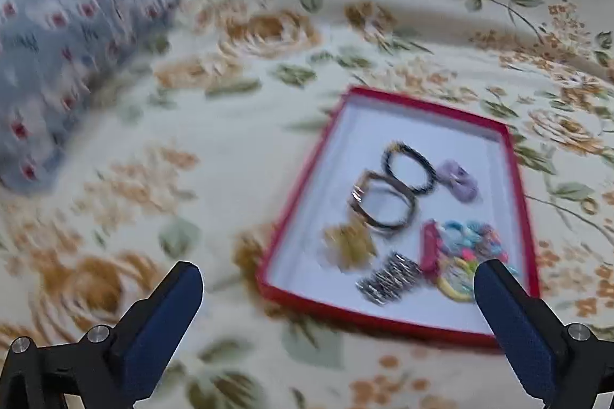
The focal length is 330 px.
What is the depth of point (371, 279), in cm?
24.2
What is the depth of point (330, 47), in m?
0.566
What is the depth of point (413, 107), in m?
0.409
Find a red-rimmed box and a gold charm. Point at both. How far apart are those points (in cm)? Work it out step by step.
Red-rimmed box: pixel (296, 276), depth: about 24.4 cm
Gold charm: pixel (349, 240), depth: about 24.8 cm
Offset in the image plane: about 5.0 cm
Depth offset = 24.8 - 24.4 = 0.4 cm
Total distance = sqrt(offset in the image plane^2 + depth offset^2) = sqrt(5.0^2 + 0.4^2) = 5.0 cm
